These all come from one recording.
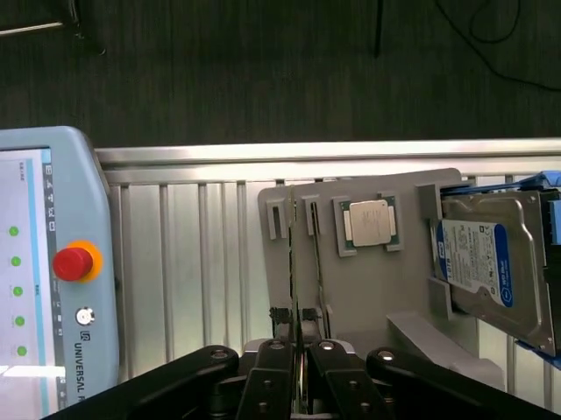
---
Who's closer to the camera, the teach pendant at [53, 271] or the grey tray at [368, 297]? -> The teach pendant.
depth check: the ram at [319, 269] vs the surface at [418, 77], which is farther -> The surface at [418, 77].
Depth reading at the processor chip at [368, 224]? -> Around 33.5 cm.
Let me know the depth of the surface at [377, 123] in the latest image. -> Around 119.6 cm.
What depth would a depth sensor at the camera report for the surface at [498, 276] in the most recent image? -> Around 24.4 cm.
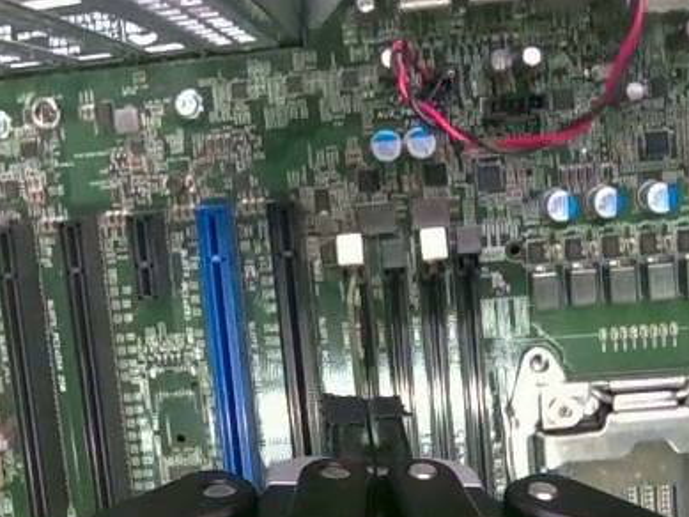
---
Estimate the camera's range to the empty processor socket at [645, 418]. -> Around 19.5 cm.
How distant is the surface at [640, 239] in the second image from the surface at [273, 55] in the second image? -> Around 11.5 cm.
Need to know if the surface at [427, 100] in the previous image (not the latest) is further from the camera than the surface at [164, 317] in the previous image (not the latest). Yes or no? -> Yes.
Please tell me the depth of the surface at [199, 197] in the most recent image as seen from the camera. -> Around 20.2 cm.
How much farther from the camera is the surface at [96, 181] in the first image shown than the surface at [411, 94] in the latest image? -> 12.0 cm.
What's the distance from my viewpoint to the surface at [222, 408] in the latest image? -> Around 20.5 cm.
